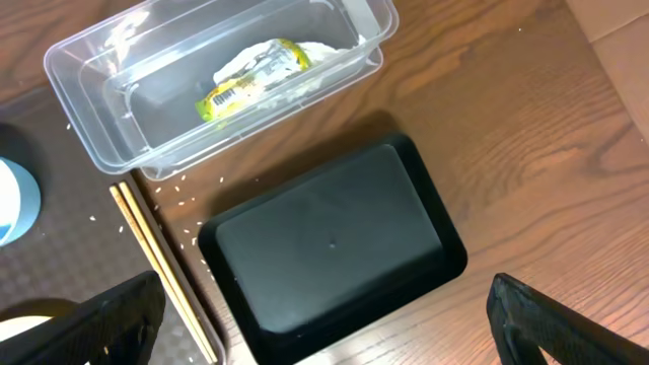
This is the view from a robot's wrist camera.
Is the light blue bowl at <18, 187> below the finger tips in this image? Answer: No.
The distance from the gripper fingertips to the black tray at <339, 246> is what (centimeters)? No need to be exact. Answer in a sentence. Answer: The separation between the fingertips and the black tray at <339, 246> measures 31 cm.
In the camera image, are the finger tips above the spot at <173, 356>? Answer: Yes.
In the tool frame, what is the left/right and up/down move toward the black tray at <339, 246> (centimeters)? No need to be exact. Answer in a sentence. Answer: The sideways and vertical offset from the gripper's axis to the black tray at <339, 246> is 2 cm right and 17 cm down.
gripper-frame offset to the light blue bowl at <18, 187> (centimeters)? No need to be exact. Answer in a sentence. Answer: The fingertips will meet the light blue bowl at <18, 187> after a gripper-frame move of 32 cm left, 8 cm down and 24 cm forward.
